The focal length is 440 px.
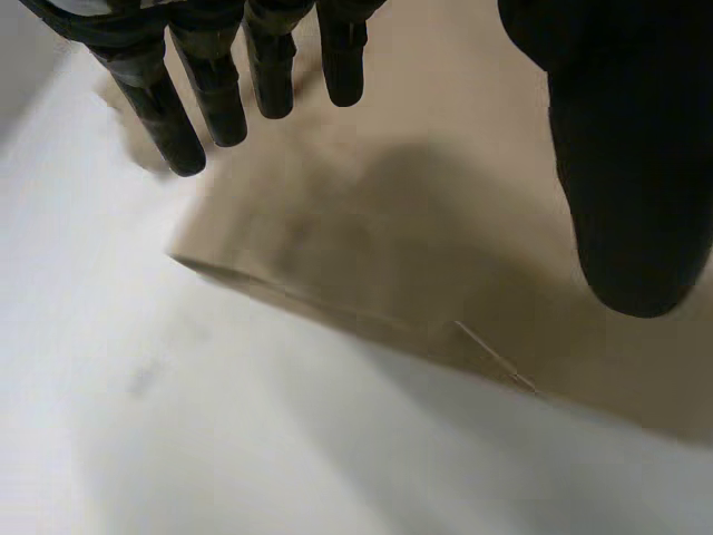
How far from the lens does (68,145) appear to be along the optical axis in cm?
51.6

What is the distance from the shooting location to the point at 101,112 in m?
0.502

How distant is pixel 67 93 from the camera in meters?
0.574
